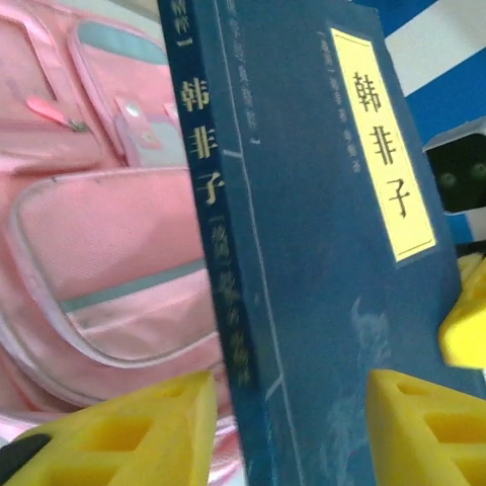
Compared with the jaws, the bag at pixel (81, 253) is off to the left.
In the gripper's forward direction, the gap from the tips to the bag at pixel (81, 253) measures 163 mm.
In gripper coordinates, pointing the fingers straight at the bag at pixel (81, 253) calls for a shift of 137 mm to the left and 49 mm down.
